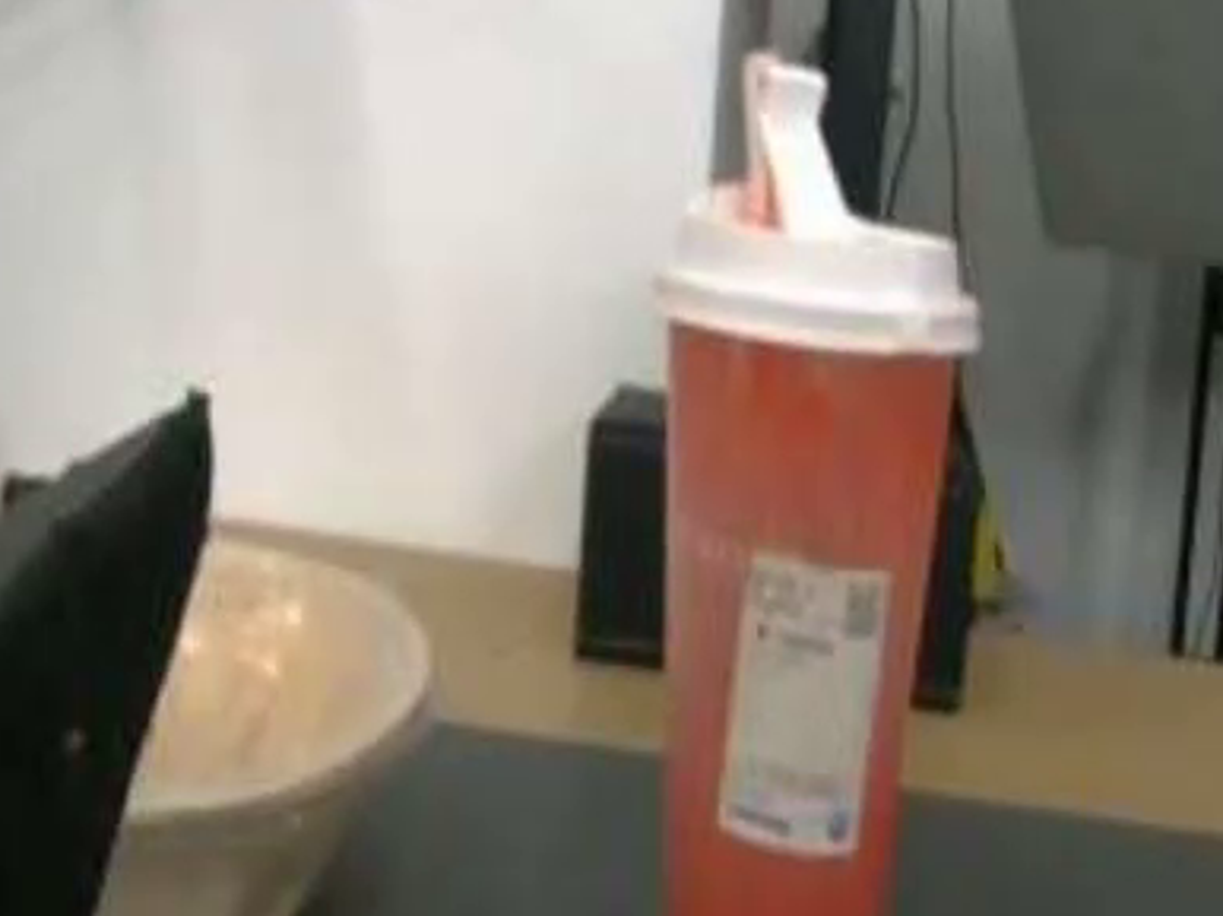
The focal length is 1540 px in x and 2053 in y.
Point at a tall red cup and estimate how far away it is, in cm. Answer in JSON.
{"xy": [825, 324], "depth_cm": 37.6}
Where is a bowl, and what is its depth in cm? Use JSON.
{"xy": [296, 689], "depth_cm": 56.3}
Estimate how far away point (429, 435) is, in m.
0.96
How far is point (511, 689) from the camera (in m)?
0.75
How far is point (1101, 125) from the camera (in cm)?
208.9
